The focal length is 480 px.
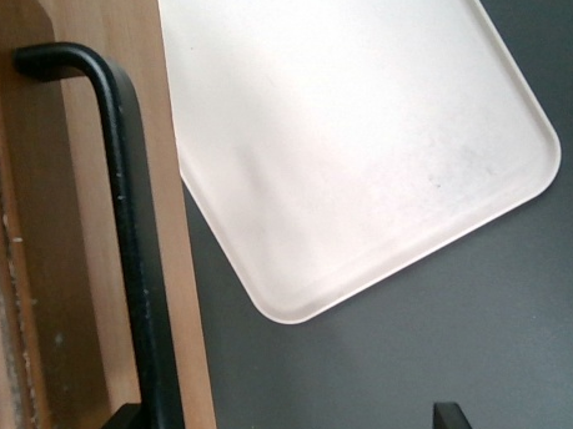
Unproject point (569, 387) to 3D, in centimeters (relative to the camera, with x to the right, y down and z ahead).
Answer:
(22.8, 13.9, 36.3)

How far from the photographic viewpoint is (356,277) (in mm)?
402

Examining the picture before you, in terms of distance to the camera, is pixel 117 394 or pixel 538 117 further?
pixel 538 117

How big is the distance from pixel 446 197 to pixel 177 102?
0.244 meters

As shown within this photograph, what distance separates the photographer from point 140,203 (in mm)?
142

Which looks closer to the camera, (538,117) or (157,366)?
(157,366)

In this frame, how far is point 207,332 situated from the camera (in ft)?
1.436

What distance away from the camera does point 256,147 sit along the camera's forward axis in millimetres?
419

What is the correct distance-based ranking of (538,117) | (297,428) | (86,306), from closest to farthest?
(86,306), (538,117), (297,428)

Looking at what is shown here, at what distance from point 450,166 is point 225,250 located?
0.203 meters

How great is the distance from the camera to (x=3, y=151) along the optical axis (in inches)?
5.43

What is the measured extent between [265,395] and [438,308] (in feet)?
0.568

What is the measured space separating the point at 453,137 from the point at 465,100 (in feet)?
0.099

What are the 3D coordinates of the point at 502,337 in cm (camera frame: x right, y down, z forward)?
(17.6, 10.0, 37.5)

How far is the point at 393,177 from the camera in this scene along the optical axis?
392mm

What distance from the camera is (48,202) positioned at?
0.492ft

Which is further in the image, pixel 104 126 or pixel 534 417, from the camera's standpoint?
pixel 534 417

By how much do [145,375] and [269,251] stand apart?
0.935 feet

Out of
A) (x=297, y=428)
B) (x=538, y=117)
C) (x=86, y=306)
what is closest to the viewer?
(x=86, y=306)

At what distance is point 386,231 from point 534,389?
177 millimetres

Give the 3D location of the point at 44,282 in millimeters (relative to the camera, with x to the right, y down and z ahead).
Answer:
(-70, 20, 143)

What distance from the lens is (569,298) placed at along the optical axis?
1.186ft

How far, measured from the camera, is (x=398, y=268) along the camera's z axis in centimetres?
39.3
